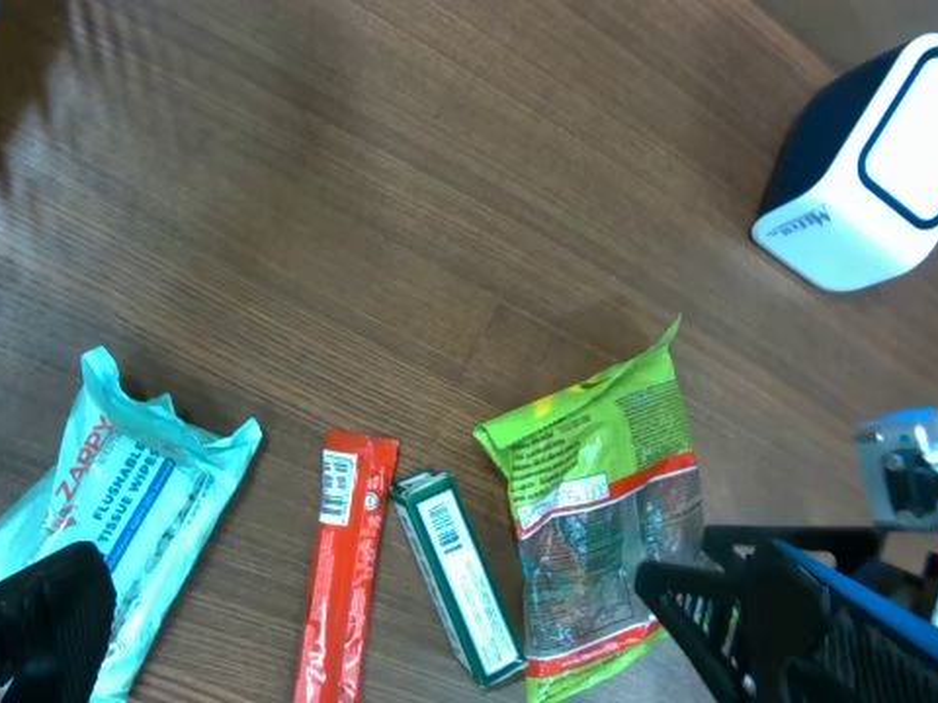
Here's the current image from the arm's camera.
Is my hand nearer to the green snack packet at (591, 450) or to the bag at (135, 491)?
bag
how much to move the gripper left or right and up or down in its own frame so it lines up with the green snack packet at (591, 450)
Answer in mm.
77 right; 103 down
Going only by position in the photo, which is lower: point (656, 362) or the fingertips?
The fingertips
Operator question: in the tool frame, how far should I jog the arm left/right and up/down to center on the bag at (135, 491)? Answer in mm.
112 left; 82 down
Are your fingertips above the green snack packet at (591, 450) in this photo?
No
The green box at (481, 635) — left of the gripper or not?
No
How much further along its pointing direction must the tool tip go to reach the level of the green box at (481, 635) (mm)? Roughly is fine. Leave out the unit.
124
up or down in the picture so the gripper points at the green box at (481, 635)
down
